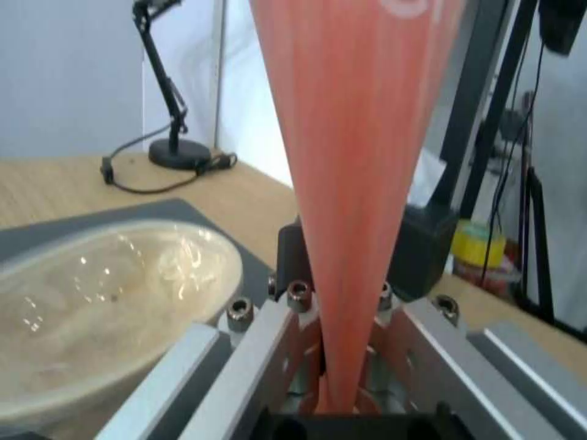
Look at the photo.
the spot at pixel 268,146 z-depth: 0.78 metres.
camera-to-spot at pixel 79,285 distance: 0.26 metres.
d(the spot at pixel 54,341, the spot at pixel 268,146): 0.60 metres.
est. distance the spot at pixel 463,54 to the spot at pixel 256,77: 0.50 metres.
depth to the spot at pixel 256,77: 0.78 metres.
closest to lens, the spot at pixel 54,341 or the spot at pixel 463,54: The spot at pixel 54,341.
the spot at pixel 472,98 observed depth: 0.59 metres.
